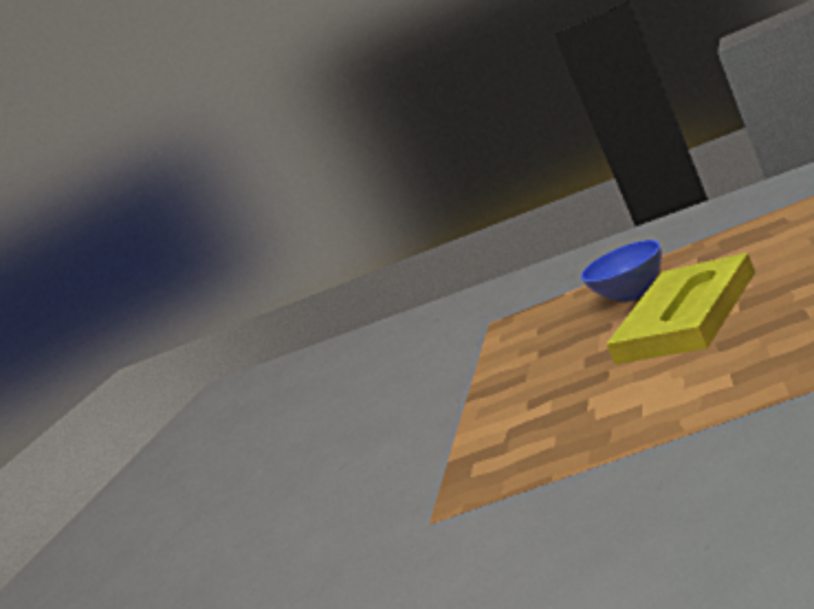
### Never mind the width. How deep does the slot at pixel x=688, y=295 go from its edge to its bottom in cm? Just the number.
1.0

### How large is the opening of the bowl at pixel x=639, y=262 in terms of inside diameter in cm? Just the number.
7.8

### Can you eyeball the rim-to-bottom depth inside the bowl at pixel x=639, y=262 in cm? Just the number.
3.3

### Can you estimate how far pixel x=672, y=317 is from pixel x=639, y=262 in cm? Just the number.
15.7

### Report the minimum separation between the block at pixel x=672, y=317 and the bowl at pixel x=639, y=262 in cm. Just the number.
0.9

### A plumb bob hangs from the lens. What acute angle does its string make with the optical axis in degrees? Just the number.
76

